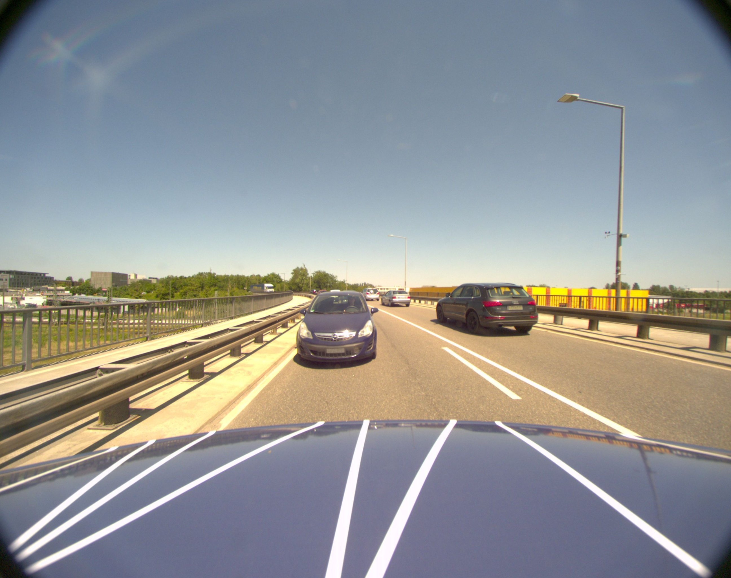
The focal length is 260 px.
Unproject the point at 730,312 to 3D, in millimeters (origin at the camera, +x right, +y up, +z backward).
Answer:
(9652, -551, -6822)

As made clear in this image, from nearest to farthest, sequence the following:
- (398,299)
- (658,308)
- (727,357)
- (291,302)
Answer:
1. (727,357)
2. (658,308)
3. (398,299)
4. (291,302)

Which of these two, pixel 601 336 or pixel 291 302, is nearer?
pixel 601 336

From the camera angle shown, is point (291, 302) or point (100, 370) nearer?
point (100, 370)

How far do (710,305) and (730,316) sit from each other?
1.64 feet

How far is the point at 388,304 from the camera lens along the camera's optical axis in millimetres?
24166

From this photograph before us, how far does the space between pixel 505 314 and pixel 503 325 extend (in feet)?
0.95

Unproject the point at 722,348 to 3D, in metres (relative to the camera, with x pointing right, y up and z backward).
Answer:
(8.49, -1.36, -6.13)

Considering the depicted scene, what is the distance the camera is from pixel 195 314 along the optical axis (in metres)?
8.34

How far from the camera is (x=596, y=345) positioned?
6.86 metres

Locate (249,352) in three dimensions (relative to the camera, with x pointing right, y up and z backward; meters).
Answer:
(-2.88, -1.48, -6.30)

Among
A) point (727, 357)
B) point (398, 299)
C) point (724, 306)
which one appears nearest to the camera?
point (727, 357)

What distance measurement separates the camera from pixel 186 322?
26.0ft

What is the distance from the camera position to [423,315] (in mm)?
14727

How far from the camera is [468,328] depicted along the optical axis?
10.00 metres

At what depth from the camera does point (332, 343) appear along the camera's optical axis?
4.71m

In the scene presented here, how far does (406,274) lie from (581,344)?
2867 cm

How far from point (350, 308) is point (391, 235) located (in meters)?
29.4

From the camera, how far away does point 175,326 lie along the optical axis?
7.47 metres

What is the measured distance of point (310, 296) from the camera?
137ft

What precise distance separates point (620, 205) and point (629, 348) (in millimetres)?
6893

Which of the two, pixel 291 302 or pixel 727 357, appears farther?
pixel 291 302

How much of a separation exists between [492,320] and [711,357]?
406 cm
